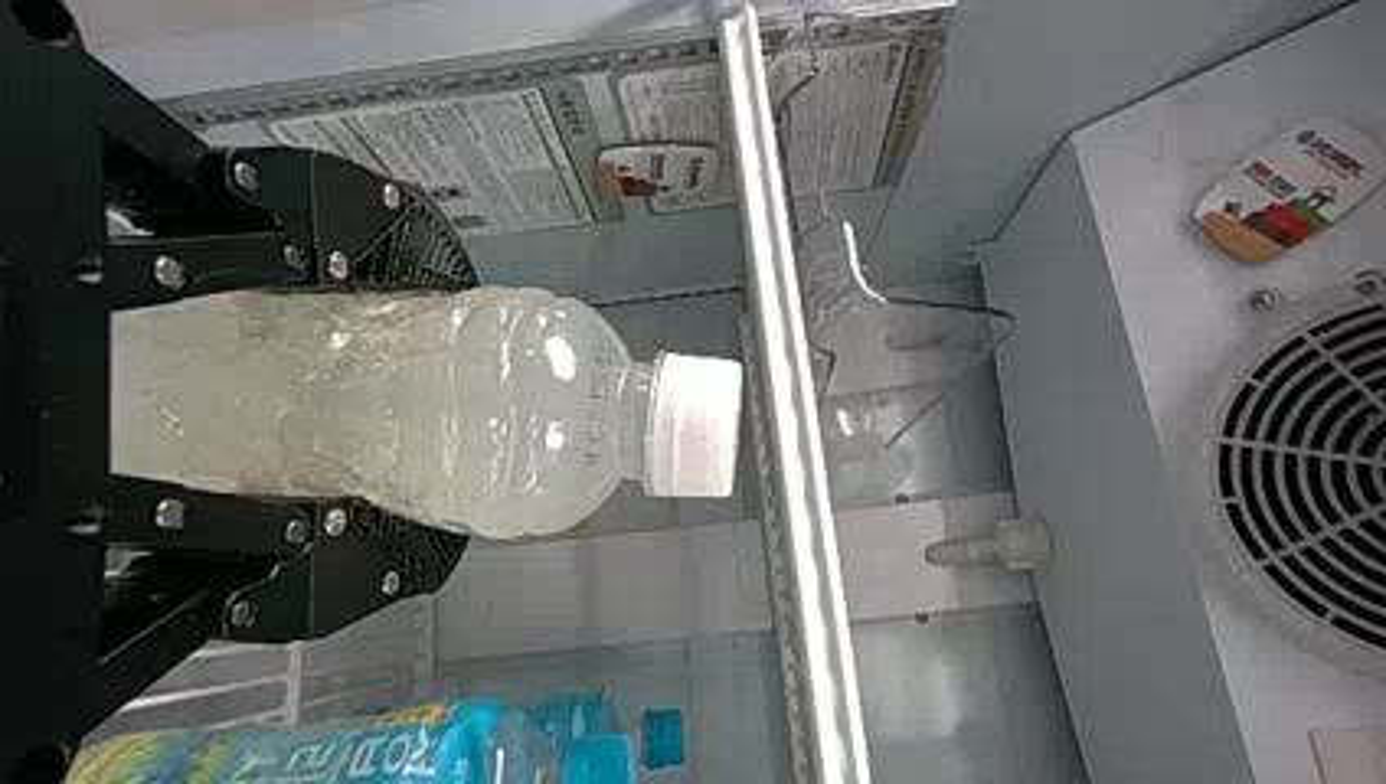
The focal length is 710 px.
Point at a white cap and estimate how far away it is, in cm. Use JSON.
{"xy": [694, 426], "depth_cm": 14.3}
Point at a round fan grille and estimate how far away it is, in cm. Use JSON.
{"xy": [1315, 472], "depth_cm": 31.2}
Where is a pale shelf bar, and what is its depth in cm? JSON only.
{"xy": [795, 409], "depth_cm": 23.5}
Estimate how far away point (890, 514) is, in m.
0.552
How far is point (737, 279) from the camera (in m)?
0.574
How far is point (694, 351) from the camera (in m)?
0.616
